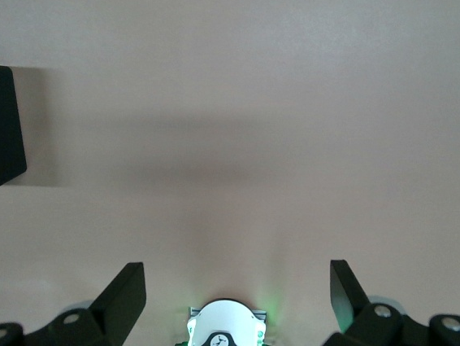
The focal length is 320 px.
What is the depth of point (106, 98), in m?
0.632
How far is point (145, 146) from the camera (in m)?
0.654
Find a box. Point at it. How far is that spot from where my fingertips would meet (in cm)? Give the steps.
Where the fingertips would meet: at (238, 266), depth: about 16.4 cm
Box: at (6, 126), depth: about 60.6 cm
Ahead = object depth - fingertip depth = 60.6 - 16.4 = 44.2 cm
Right of the fingertips: about -48.0 cm
Down from the fingertips: about -10.9 cm
Straight-line distance = sqrt(ahead^2 + right^2 + down^2) = sqrt(44.2^2 + (-48.0)^2 + (-10.9)^2) = 66.2 cm
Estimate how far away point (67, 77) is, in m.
0.624
